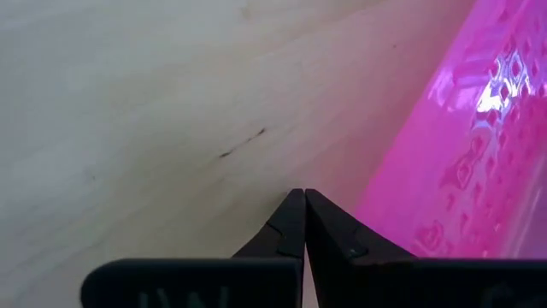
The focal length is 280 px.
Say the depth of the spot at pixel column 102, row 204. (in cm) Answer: About 8.5 cm
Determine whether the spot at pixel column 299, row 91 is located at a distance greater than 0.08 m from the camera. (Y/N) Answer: Y
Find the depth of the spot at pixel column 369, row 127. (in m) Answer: About 0.119 m
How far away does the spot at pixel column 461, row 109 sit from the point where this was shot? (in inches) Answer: About 5.5 in
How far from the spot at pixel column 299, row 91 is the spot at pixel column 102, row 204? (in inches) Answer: About 3.0 in
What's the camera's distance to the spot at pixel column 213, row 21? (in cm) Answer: About 9.8 cm
